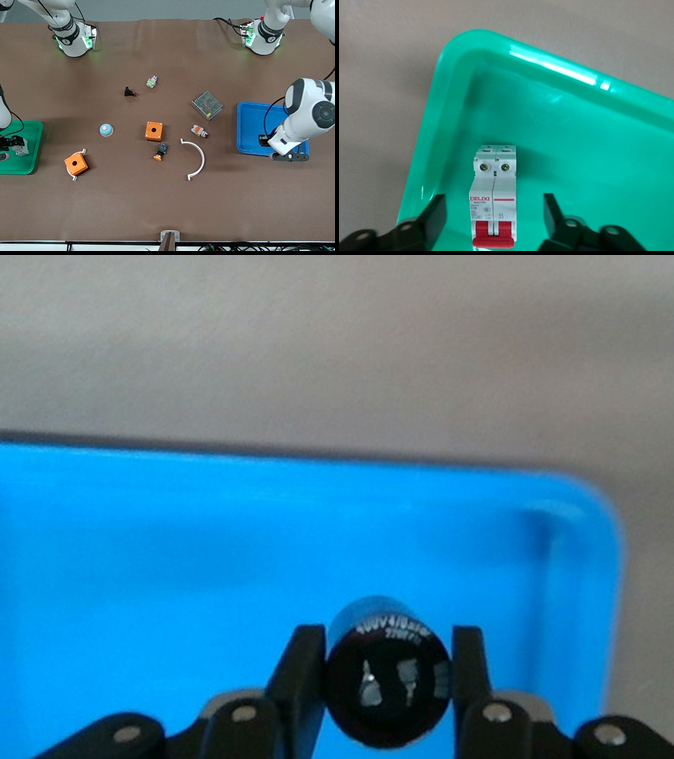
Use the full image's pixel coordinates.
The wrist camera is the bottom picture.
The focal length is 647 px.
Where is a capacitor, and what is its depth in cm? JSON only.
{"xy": [385, 665], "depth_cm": 14.2}
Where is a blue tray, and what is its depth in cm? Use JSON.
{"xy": [90, 585], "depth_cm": 30.8}
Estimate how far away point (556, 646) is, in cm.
30.6
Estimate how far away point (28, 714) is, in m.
0.321
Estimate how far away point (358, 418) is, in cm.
29.6
